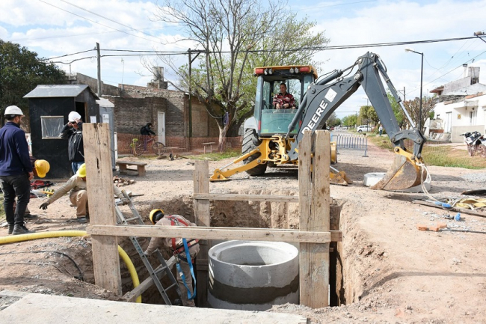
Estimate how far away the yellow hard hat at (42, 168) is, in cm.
600.0
